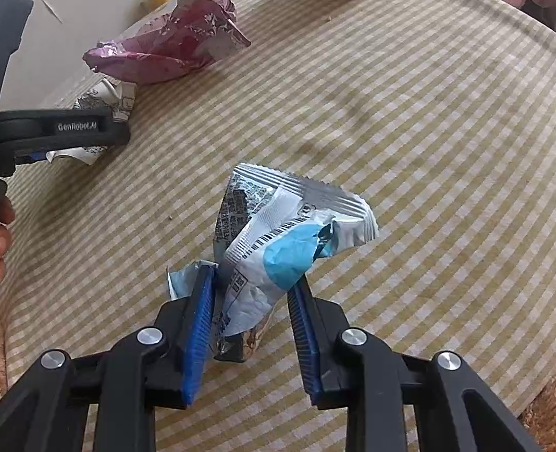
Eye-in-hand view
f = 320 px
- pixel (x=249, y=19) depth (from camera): 10 inches
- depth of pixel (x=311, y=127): 7 inches
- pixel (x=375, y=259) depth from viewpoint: 6 inches
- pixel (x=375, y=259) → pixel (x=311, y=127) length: 3 inches
